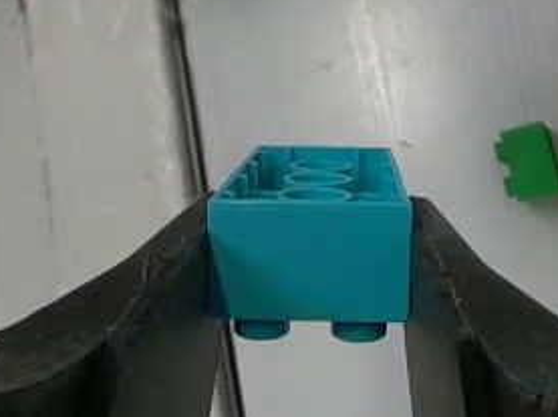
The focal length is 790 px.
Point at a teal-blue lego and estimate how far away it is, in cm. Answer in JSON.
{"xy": [309, 252], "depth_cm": 12.1}
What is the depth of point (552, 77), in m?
0.371
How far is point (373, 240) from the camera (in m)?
0.121
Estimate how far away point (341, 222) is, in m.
0.121
